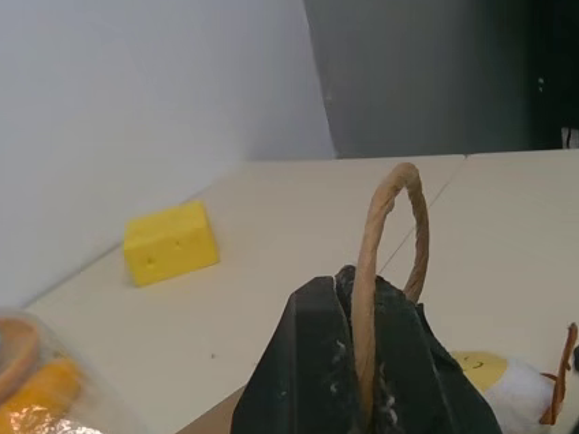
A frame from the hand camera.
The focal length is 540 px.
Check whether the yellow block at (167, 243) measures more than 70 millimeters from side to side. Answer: Yes.
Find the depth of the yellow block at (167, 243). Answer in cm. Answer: About 59.3 centimeters.
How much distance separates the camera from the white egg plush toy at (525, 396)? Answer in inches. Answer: About 10.9 inches.
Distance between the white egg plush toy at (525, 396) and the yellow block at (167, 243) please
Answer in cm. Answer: About 41.8 centimeters.
